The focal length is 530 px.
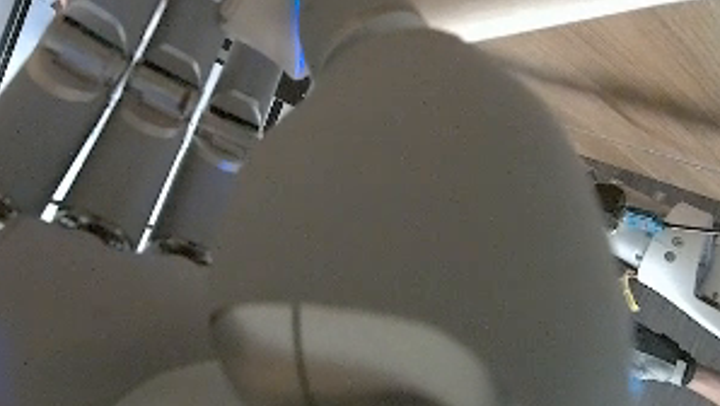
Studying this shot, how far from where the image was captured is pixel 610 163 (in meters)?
0.935

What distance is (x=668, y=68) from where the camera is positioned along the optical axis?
0.413 metres

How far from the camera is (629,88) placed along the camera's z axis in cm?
49.8

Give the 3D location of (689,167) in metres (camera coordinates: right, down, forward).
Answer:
(0.388, -0.045, 0.717)

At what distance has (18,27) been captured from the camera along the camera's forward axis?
5.698 feet

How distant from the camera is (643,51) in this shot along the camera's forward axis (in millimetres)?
396

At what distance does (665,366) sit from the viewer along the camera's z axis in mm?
1384

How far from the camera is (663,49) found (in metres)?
0.379

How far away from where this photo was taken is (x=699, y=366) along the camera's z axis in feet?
4.641

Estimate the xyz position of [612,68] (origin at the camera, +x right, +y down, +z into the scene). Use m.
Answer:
(0.199, -0.103, 0.461)

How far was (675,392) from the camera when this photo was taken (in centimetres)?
197.1
